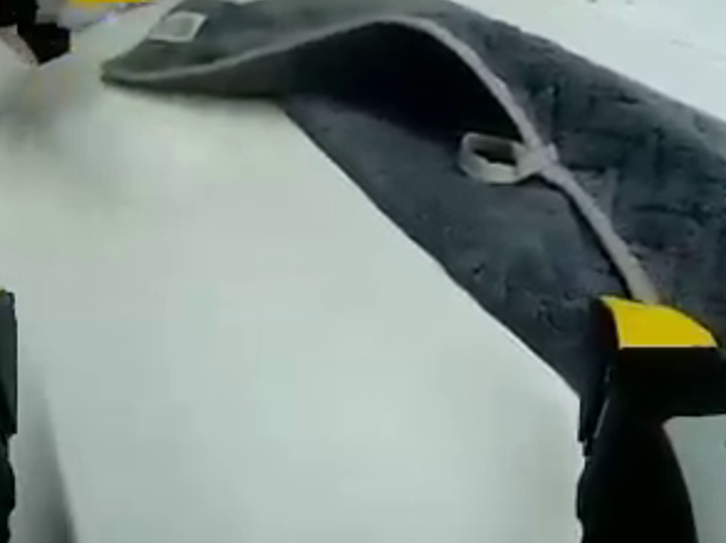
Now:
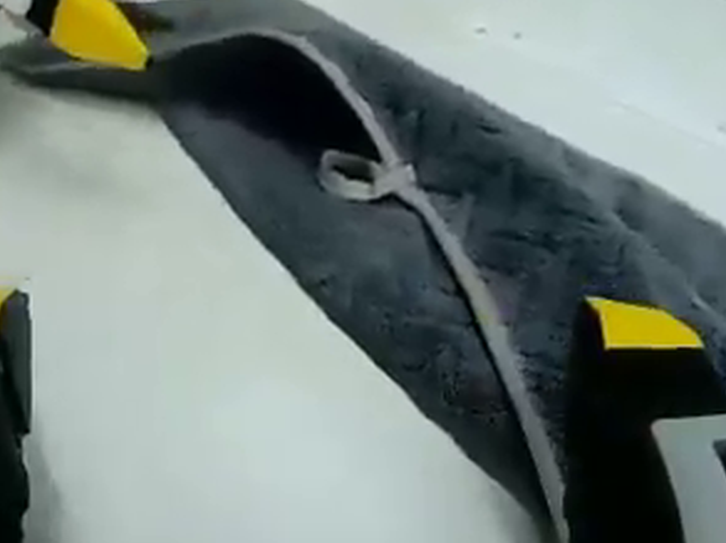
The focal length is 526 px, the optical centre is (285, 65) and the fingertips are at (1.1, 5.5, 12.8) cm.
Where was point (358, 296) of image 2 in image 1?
[512, 283]
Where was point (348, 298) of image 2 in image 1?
[502, 287]
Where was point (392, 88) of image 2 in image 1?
[528, 67]
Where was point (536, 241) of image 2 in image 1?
[685, 213]
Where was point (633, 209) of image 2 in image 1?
out of view
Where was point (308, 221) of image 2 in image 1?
[452, 209]
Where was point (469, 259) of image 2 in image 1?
[619, 236]
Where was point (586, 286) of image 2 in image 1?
out of view
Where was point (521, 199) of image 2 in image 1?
[665, 171]
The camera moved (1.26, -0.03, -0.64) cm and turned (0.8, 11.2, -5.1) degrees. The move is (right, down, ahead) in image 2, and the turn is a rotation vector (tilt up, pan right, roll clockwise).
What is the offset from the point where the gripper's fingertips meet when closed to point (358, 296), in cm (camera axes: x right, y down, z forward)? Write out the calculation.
Match in image 1: (512, 283)
Lens distortion: too large to triangulate
Estimated depth ~ 17.3 cm
Right of the camera ~ 2.6 cm
Down from the camera ~ 8.2 cm
From the fingertips = (right, down, depth) - fingertips = (2.6, 8.2, 17.3) - (1.1, 5.5, 12.8) = (1.5, 2.7, 4.5) cm
Would the fingertips close on that exact spot? no
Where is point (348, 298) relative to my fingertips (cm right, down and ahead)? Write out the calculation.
Match in image 1: (502, 287)
Lens distortion: too large to triangulate
Estimated depth ~ 17.3 cm
Right of the camera ~ 2.2 cm
Down from the camera ~ 8.3 cm
From the fingertips = (right, down, depth) - fingertips = (2.2, 8.3, 17.3) - (1.1, 5.5, 12.8) = (1.1, 2.8, 4.5) cm
Would the fingertips close on that exact spot? no
